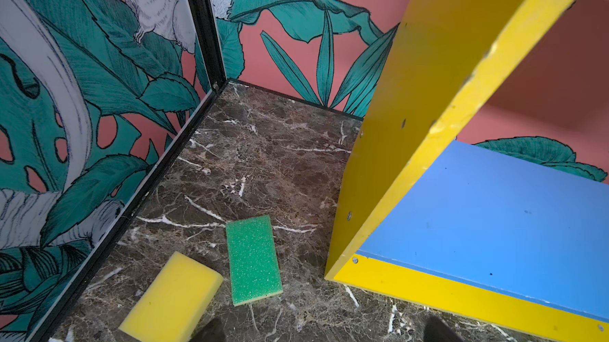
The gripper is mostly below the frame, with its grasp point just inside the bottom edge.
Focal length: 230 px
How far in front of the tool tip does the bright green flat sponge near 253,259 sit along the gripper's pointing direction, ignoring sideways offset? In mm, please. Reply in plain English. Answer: To be level with the bright green flat sponge near 253,259, the gripper must still advance 207 mm.
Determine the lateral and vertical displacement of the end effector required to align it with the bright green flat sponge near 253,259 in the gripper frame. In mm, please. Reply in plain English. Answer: To line the gripper up with the bright green flat sponge near 253,259 in its own frame, it should move 97 mm left and 141 mm down.
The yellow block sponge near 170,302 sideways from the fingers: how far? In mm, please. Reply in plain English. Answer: Lining my fingers up with the yellow block sponge near 170,302 takes a sideways move of 188 mm left.
